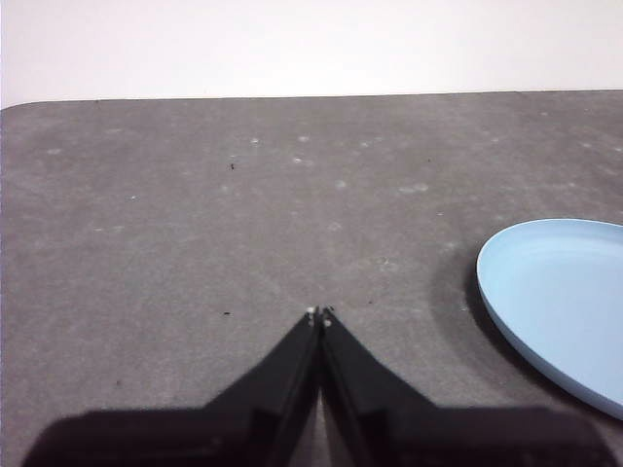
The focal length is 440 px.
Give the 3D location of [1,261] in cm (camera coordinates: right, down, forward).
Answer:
(-24.4, 2.1, 34.1)

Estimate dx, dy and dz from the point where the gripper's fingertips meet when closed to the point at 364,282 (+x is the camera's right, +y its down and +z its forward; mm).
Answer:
(35, 10, 201)

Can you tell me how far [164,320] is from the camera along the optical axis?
292 millimetres

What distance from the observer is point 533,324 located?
295 mm

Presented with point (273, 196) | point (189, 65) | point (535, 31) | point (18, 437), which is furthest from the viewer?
point (535, 31)

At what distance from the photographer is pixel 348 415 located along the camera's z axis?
8.2cm

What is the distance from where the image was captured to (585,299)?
31.7 centimetres

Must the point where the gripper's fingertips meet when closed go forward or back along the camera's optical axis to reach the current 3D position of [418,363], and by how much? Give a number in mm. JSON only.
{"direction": "forward", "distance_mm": 137}

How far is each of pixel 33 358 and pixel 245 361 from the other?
12.5 centimetres

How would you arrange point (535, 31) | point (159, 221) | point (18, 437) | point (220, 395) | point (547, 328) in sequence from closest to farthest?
point (220, 395), point (18, 437), point (547, 328), point (159, 221), point (535, 31)

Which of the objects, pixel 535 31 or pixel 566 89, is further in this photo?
pixel 566 89

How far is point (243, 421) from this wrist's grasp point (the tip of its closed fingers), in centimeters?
7.8

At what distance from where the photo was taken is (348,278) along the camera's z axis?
0.336 metres

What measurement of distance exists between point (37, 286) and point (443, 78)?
671mm

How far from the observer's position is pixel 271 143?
56.5 centimetres

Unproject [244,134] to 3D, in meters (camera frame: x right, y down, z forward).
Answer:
(-0.098, -0.132, 0.586)

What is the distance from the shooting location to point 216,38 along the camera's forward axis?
66.8 cm

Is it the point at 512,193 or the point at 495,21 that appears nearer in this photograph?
the point at 512,193

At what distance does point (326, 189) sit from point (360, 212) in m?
0.056

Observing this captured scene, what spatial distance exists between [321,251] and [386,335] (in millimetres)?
102

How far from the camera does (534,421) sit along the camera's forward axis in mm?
55

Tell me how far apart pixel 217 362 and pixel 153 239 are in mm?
152

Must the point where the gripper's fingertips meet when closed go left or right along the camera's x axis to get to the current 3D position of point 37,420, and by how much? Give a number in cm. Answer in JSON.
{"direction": "left", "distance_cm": 14.6}

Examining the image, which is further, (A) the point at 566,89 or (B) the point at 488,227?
(A) the point at 566,89

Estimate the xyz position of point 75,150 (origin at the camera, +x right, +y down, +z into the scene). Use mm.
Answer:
(-287, -99, 525)

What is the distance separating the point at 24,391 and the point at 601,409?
12.13 inches

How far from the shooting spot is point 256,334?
285mm
